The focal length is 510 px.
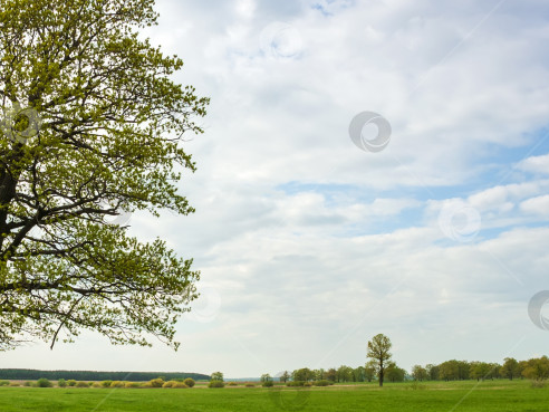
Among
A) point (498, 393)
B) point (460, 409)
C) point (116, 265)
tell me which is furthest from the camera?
point (498, 393)

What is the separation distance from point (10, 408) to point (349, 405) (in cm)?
2678

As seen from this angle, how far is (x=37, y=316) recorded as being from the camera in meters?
15.2

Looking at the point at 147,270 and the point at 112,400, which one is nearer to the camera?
the point at 147,270

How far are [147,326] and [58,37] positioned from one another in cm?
1041

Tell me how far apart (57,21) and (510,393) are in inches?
2558

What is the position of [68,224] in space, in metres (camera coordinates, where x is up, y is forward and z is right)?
(-0.68, 17.43, -7.14)

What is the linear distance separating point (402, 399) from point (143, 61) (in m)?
47.1

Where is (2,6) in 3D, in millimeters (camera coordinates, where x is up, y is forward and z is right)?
(6519, 16843, -8921)

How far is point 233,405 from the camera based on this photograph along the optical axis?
42979 millimetres

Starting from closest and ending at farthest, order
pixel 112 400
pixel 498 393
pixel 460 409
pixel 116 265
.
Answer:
pixel 116 265 → pixel 460 409 → pixel 112 400 → pixel 498 393

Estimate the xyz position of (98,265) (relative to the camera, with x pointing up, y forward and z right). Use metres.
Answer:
(-1.88, 15.81, -5.55)

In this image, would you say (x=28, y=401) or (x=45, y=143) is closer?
(x=45, y=143)

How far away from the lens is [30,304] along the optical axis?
49.8ft

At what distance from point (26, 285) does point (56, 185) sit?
11.6ft

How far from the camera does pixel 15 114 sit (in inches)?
643

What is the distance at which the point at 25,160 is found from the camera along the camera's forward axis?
1509 cm

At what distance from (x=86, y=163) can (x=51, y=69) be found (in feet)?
10.7

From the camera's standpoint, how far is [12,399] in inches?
1770

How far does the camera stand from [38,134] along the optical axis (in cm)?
1603

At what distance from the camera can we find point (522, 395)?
5600 centimetres

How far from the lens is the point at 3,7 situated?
16731 millimetres
